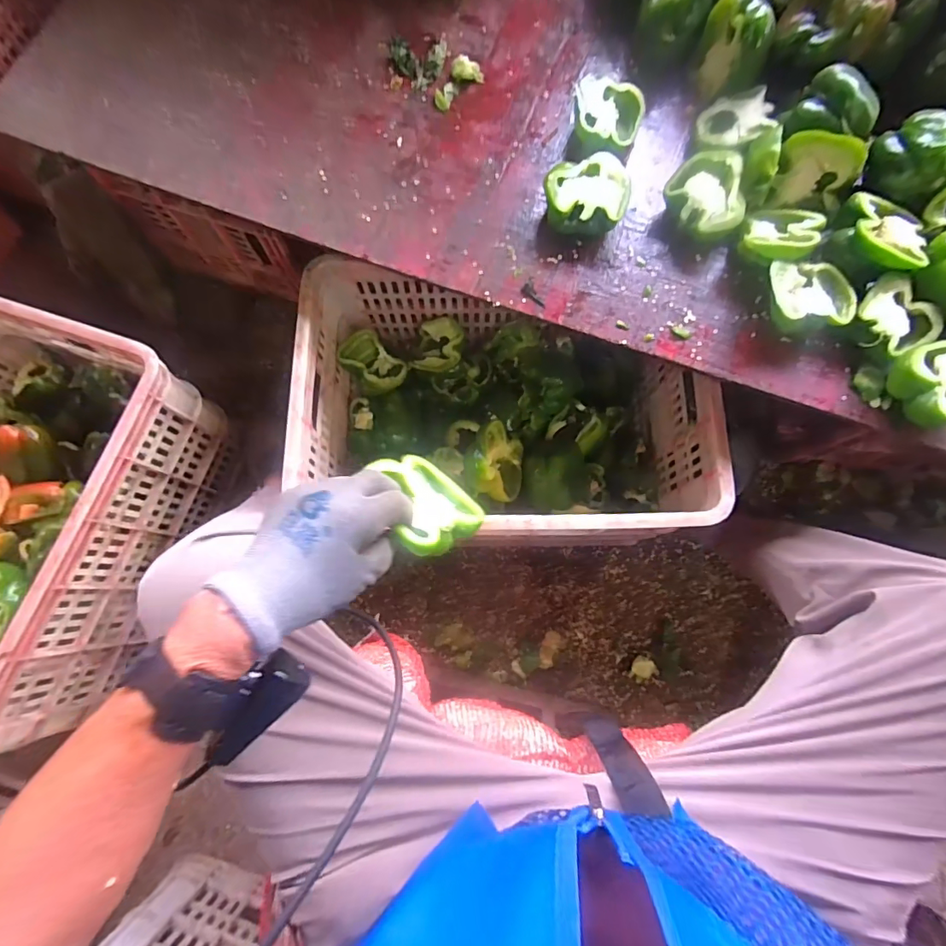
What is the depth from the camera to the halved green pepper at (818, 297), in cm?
50.9
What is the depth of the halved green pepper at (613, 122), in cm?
57.0
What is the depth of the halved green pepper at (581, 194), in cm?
54.1
